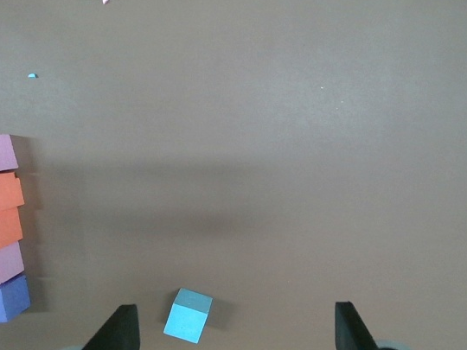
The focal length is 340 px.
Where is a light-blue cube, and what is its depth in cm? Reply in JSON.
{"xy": [191, 307], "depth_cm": 56.5}
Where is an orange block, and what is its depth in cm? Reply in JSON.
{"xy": [1, 227], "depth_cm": 54.8}
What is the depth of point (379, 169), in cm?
57.4
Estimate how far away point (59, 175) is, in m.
0.579
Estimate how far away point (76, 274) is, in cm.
60.8
